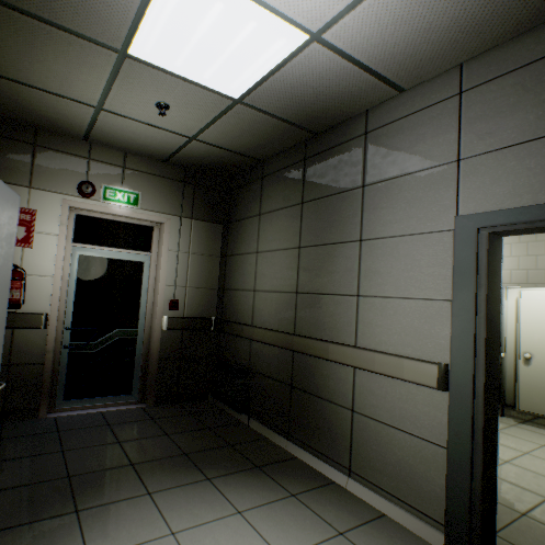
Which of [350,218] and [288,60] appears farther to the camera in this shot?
[350,218]

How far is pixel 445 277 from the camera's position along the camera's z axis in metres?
2.53

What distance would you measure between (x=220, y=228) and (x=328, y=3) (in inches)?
138

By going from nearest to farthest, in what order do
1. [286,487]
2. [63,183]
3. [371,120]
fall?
[286,487]
[371,120]
[63,183]

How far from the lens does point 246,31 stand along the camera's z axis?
2304 millimetres

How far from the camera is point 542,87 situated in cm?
219

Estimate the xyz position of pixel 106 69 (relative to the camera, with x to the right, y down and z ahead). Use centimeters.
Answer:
(-134, -164, 274)

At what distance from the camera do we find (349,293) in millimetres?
3204

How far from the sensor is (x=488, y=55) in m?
2.45

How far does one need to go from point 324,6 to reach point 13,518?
3.75m

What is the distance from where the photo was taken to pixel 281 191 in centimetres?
417

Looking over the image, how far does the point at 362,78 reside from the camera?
2.77 meters

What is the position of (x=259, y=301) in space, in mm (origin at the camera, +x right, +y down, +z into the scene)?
(-173, 350, 4321)

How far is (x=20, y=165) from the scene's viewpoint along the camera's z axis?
12.3 feet

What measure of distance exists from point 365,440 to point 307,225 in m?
2.07

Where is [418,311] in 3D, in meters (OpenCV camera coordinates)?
(1.07, 0.29, 2.67)

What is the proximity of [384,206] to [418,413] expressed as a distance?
5.30ft

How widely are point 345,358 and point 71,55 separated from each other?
3.28 m

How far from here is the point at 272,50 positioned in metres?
2.48

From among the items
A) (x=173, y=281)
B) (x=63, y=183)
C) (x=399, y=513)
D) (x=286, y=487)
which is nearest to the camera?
(x=399, y=513)

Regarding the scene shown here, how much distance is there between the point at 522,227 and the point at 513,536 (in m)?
2.17

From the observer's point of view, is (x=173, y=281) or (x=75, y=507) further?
(x=173, y=281)

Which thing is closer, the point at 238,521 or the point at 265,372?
the point at 238,521
